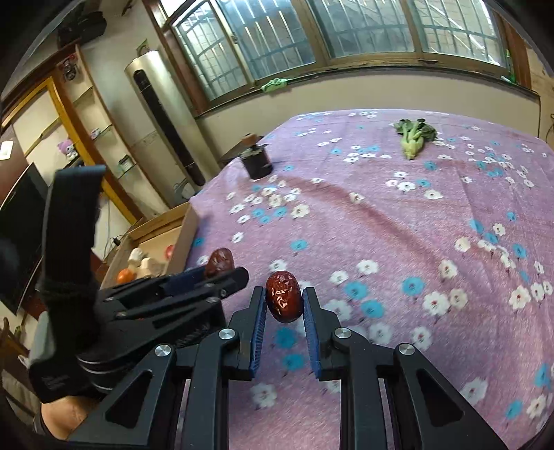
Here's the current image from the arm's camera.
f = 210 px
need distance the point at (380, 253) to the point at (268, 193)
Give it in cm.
22.0 cm.
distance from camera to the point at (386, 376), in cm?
6.1 cm.
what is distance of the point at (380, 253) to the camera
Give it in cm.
21.2 cm.
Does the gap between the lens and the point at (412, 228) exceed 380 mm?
Nope.
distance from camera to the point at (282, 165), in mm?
433 mm.
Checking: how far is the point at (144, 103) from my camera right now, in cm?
131.0 cm.
